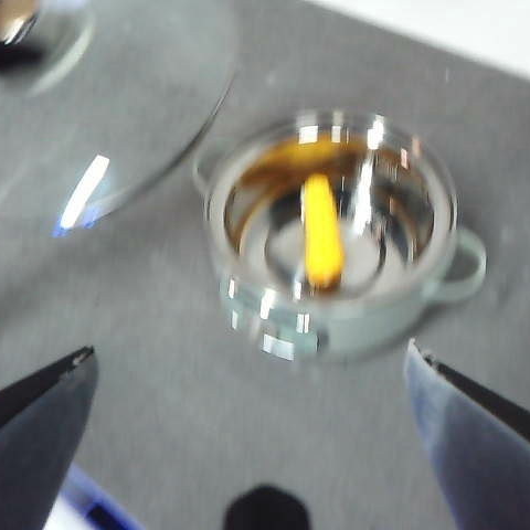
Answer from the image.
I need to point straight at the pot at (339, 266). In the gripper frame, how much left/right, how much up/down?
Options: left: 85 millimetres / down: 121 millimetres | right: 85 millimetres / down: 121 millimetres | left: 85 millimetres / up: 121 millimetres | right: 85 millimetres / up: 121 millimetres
right: 85 millimetres / down: 121 millimetres

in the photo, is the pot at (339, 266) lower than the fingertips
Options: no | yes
no

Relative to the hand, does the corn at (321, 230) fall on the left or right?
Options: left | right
right

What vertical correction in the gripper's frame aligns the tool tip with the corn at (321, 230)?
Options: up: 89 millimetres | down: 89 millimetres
down: 89 millimetres

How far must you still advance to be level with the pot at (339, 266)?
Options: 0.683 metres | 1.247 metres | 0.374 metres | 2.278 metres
0.374 metres

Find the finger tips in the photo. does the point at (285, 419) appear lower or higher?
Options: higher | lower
lower

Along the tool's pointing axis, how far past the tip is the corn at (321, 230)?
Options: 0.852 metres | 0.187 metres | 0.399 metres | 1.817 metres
0.399 metres

